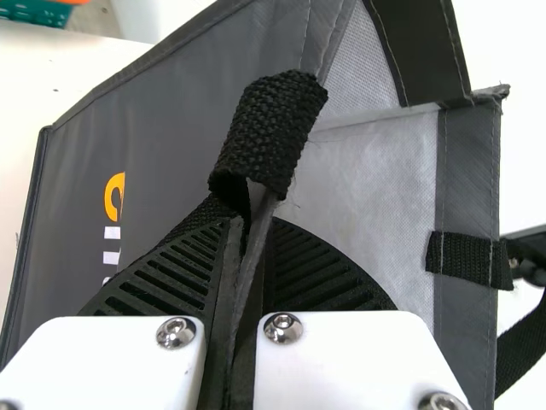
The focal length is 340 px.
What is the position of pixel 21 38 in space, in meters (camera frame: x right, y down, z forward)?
(-0.403, -0.266, 0.531)

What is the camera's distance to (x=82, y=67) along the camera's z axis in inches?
22.83

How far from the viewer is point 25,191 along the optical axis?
0.46 metres

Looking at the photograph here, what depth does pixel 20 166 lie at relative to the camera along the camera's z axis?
0.47 m

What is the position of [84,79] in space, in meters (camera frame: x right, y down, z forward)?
(-0.328, -0.217, 0.574)

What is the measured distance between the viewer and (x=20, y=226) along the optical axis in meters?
0.45

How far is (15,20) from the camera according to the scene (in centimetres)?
53.7

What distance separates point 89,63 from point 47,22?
0.09 m

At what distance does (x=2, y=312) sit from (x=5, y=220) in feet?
0.38

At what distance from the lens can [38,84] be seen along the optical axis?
0.52 meters

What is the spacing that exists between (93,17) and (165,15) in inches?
6.43

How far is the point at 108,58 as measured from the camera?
0.62 m

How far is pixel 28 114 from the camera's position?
49.5 cm

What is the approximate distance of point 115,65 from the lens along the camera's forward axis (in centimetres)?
62.3

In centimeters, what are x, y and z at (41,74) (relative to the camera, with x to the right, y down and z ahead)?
(-37.1, -20.7, 52.9)
